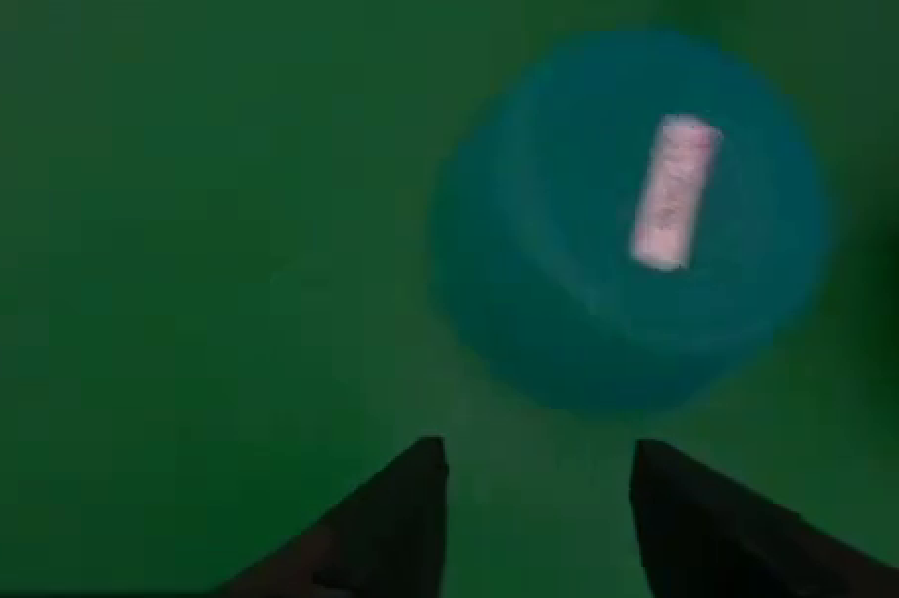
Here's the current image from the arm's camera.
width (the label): 0.7 in.
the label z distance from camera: 6.8 in.
